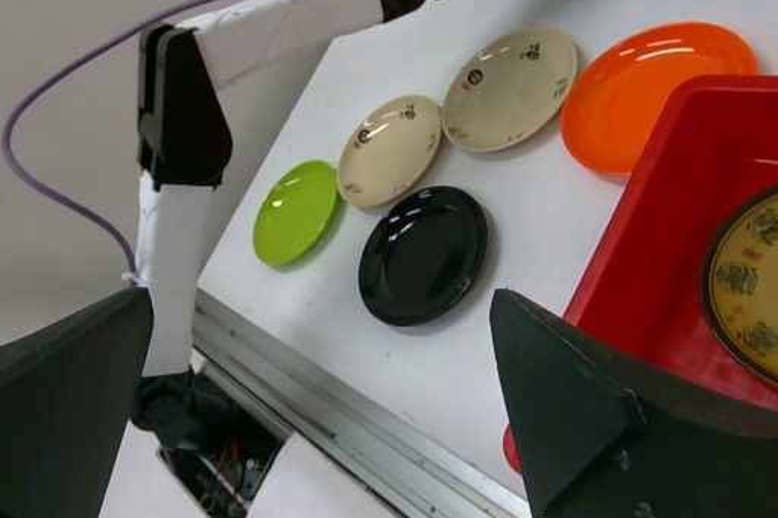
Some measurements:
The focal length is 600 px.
Please check if the glossy beige plate at [508, 91]'s width goes beyond 300 mm. (yes/no) No
Which is the more distant of the orange plate at [617, 101] and the yellow-brown ornate plate at [759, 268]? Answer in a sentence. The orange plate is the more distant one.
How far do you reckon the orange plate at [617, 101] is from the green plate at [295, 214], in mm? No need to be exact. Tell me briefly. Straight line: 407 mm.
the depth at the glossy beige plate at [508, 91], in mm? No need to be exact. Tell me briefly. Close to 620 mm.
Estimate the distance from the camera to the green plate at [295, 214]. (in mm) No need to be exact. Answer in a sentence. I'd estimate 776 mm.
